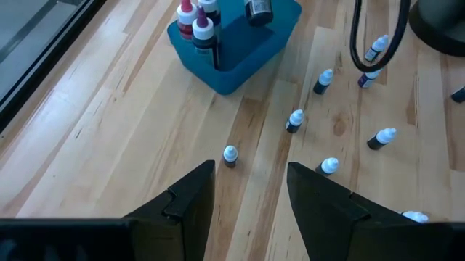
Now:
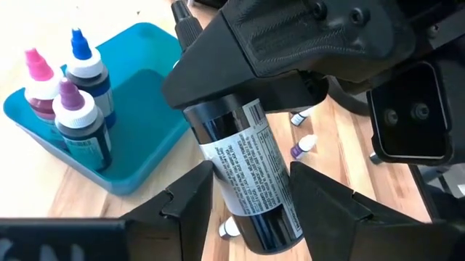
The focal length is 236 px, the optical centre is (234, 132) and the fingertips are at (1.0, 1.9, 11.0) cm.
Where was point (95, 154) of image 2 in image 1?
[210, 63]
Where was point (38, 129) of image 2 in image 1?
[180, 47]
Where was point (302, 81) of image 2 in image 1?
out of view
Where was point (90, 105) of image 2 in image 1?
[211, 25]
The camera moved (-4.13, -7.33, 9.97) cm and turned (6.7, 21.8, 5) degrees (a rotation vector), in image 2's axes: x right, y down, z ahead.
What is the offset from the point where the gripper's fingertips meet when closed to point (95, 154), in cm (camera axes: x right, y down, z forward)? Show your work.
Match in image 1: (210, 63)
Lens distortion: small
Without the rotation = (210, 63) rotated by (-6.7, -21.8, -5) degrees = (107, 92)
Shift in y = 92 - 154 = -62 px
Pixels from centre = 92 - 132 = -40 px
Depth = (focal length × move down - pixels from centre × move ahead) / shift = (236 × (-7.33) - (-40) × 9.97) / (-62) = (-1729.88 - (-398.8)) / (-62) = -1331.08 / (-62) = 21.5 cm
Right of the camera = (x - centre x) × depth / focal length = (95 - 234) × 21.5 / 236 = -12.7 cm
Down from the camera = (y - centre y) × depth / focal length = (154 - 132) × 21.5 / 236 = 2.0 cm
From the fingertips = (right, down, depth) - fingertips = (-12.7, 2.0, 21.5) - (1.0, 1.9, 11.0) = (-13.7, 0.1, 10.5) cm
Between the fingers? no
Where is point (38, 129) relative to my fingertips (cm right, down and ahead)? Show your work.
Match in image 1: (180, 47)
Lens distortion: small
Without the rotation = (180, 47) rotated by (-6.7, -21.8, -5) degrees = (67, 75)
Shift in y = 75 - 129 = -54 px
Pixels from centre = 75 - 132 = -57 px
Depth = (focal length × move down - pixels from centre × move ahead) / shift = (236 × (-7.33) - (-57) × 9.97) / (-54) = (-1729.88 - (-568.29)) / (-54) = -1161.59 / (-54) = 21.5 cm
Right of the camera = (x - centre x) × depth / focal length = (38 - 234) × 21.5 / 236 = -17.9 cm
Down from the camera = (y - centre y) × depth / focal length = (129 - 132) × 21.5 / 236 = -0.3 cm
From the fingertips = (right, down, depth) - fingertips = (-17.9, -0.3, 21.5) - (1.0, 1.9, 11.0) = (-18.9, -2.2, 10.5) cm
Between the fingers? no
